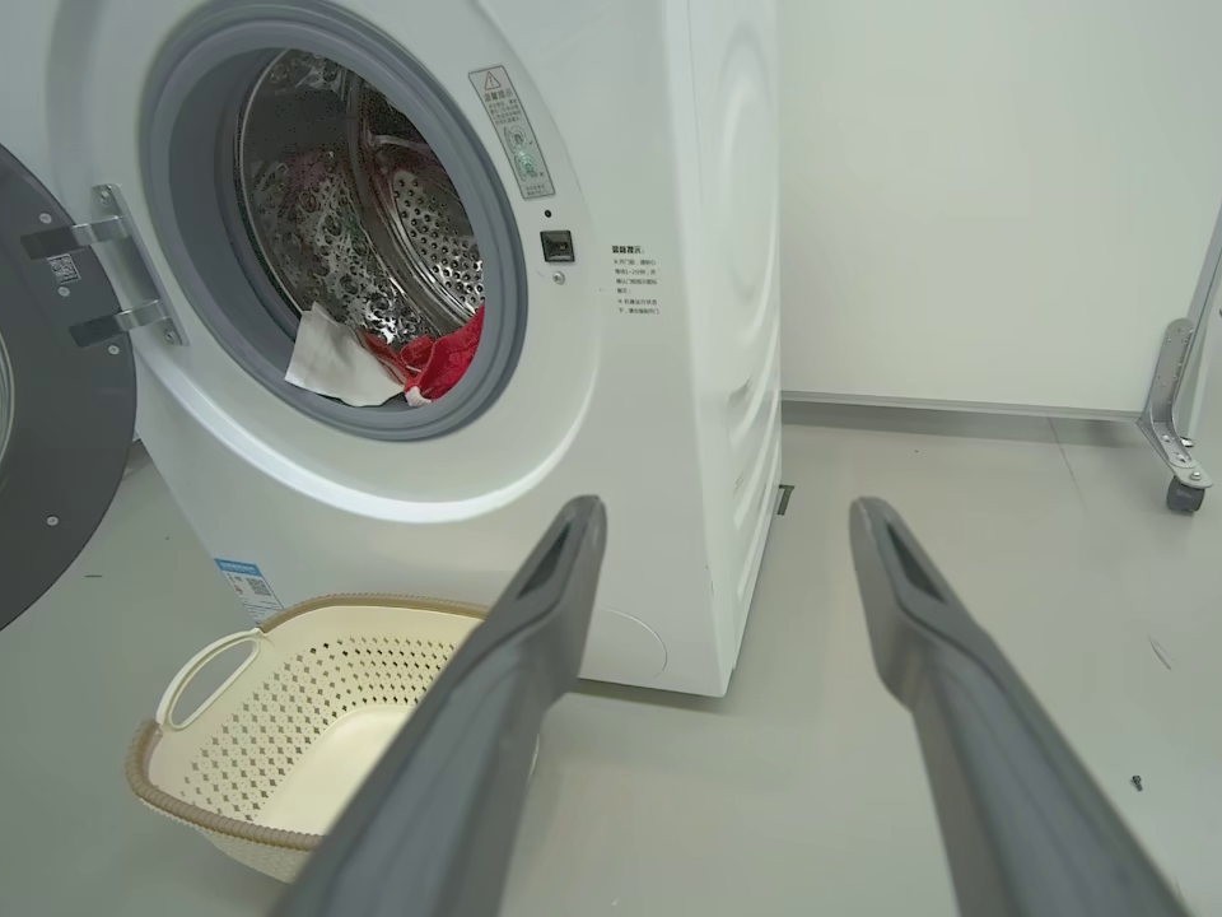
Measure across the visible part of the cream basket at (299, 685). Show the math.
True size: about 22.5 cm
Edge pixels: (197, 829), (364, 596)
Apparent size = sqrt((364 - 197)^2 + (829 - 596)^2) = 287 px
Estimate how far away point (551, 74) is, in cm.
35.4
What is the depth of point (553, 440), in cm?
49.3
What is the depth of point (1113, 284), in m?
0.831
